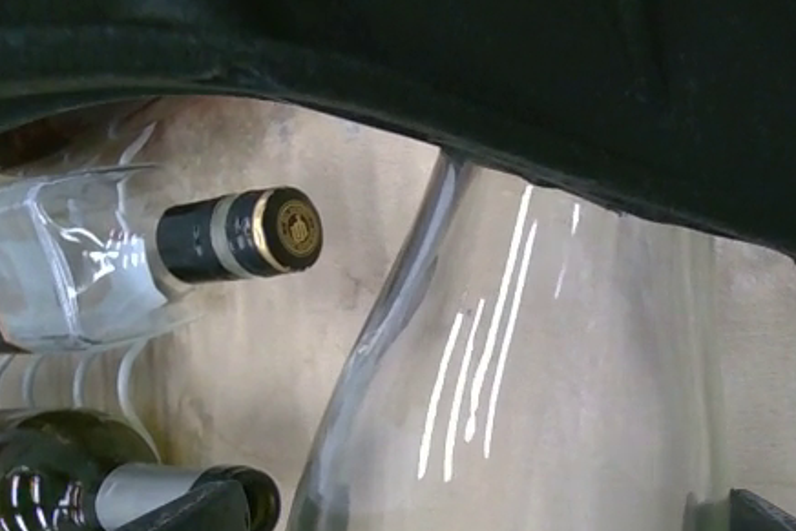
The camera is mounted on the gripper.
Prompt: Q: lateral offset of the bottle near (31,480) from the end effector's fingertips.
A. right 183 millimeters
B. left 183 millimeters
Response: B

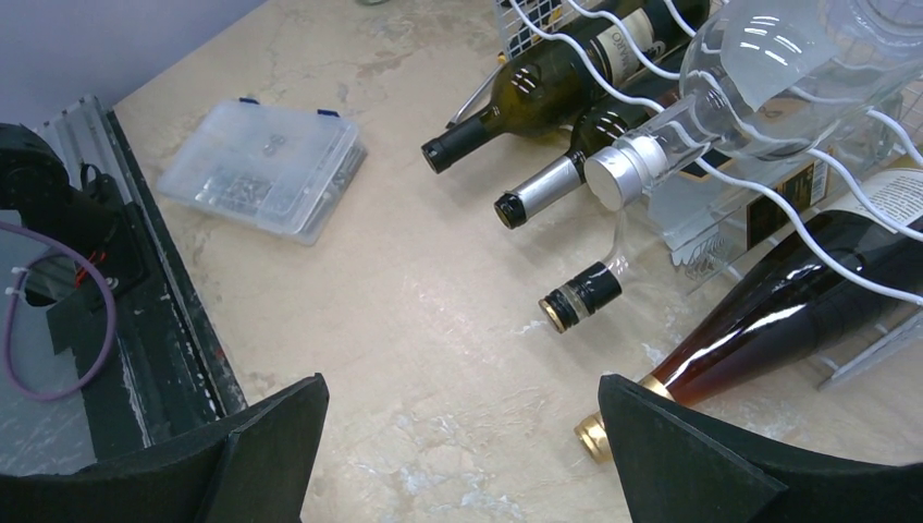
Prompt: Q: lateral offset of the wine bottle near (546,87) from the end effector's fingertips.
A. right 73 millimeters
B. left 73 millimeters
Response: A

